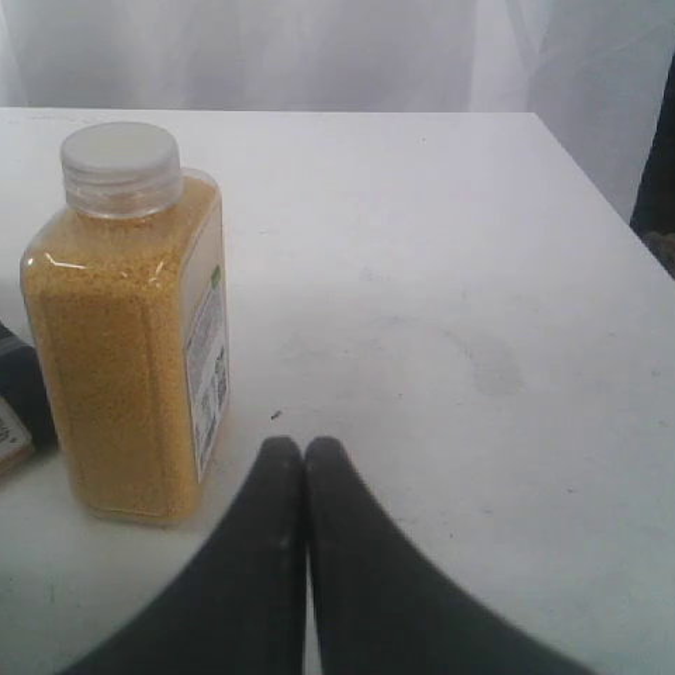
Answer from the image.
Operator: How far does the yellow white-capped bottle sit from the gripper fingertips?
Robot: Around 13.6 centimetres
